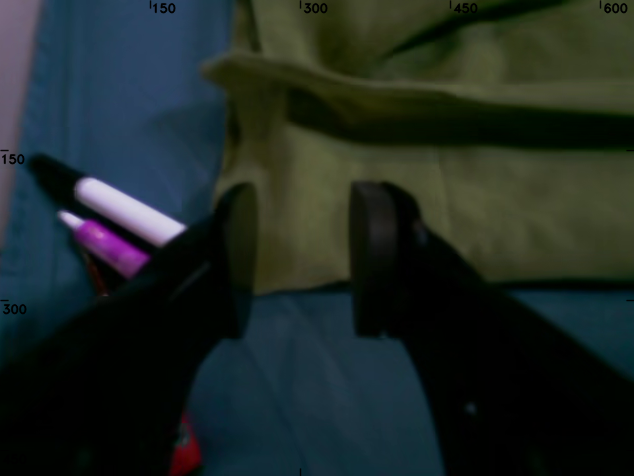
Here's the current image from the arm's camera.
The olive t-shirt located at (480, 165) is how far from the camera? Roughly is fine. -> Roughly 16 cm from the viewpoint.
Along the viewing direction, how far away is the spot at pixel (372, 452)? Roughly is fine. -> The spot at pixel (372, 452) sits about 16 cm away.
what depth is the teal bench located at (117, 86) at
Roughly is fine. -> Looks like 22 cm.
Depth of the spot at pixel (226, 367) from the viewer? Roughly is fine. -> Its depth is about 19 cm.
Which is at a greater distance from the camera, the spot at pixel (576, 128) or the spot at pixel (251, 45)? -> I think the spot at pixel (251, 45).
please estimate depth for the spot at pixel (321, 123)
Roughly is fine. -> The spot at pixel (321, 123) sits about 18 cm away.
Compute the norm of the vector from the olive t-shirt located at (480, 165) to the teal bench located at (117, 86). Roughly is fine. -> Roughly 21 cm.
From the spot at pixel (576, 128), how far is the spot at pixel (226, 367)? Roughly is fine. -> approx 20 cm
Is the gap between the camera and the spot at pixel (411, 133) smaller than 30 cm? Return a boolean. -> True
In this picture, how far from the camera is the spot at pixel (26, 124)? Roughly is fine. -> Looks like 23 cm.
